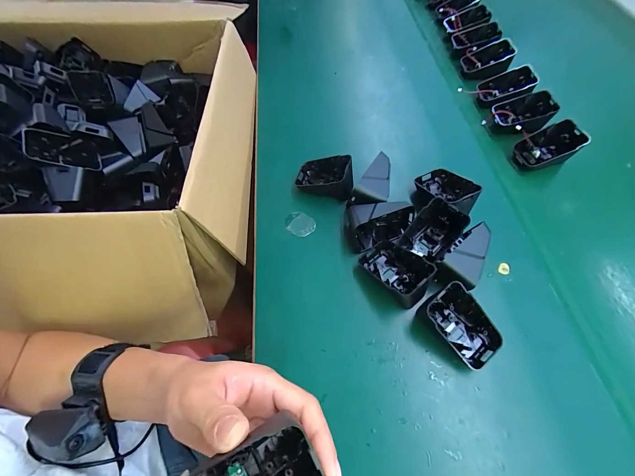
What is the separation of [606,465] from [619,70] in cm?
152.4

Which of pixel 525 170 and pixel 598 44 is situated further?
pixel 598 44

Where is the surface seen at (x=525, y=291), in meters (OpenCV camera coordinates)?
(0.206, 0.053, 0.291)

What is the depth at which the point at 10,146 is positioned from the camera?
1.184ft

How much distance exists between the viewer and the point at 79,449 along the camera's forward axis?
0.738 feet

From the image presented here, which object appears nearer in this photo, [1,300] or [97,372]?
[97,372]

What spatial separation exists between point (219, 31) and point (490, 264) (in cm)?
50.2

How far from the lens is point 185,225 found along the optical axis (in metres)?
0.297

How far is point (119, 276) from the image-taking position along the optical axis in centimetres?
30.9

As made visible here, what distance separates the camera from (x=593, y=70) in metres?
1.175

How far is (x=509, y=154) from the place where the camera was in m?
0.386

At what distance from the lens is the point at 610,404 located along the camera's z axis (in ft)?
0.802

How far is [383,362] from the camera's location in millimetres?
266

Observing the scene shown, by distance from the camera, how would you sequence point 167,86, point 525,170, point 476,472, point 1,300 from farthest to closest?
point 167,86
point 525,170
point 1,300
point 476,472

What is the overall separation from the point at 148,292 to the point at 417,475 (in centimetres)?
30.6

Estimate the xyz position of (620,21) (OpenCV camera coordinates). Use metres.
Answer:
(1.068, -0.766, 1.037)

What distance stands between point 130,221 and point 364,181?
235mm

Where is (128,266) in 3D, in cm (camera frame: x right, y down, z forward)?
(-19.6, 2.9, 30.4)

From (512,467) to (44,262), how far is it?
45.1 centimetres

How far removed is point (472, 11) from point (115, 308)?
699mm

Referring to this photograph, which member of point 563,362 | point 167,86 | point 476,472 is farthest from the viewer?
point 167,86

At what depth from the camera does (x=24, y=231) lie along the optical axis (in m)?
0.275

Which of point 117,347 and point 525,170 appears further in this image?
point 525,170
